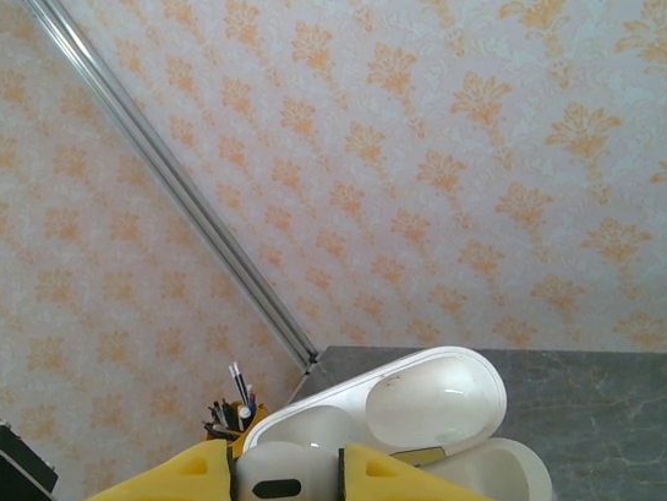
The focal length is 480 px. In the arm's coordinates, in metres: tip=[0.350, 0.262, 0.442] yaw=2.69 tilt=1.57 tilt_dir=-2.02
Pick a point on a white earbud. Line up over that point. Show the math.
White earbud: pixel (275, 488)
Spot straight below the gripper: (294, 470)
Error right in the image ≈ 0.001 m
Error up in the image ≈ -0.011 m
Image right, in the arm's axes = (cos(yaw), sin(yaw)) = (cos(2.69), sin(2.69)) = (-0.900, 0.436)
Image up, in the arm's axes = (-sin(yaw), cos(yaw)) = (-0.436, -0.900)
Move = error right * image right + error up * image up = 0.001 * (-0.900, 0.436) + (-0.011) * (-0.436, -0.900) = (0.004, 0.010) m
Goal = tip + move = (0.350, 0.262) + (0.004, 0.010) = (0.354, 0.272) m
Distance to move = sqrt(0.004^2 + 0.010^2) = 0.011 m
Lined up before moving (within 0.02 m)? 0.011 < 0.02, so yes
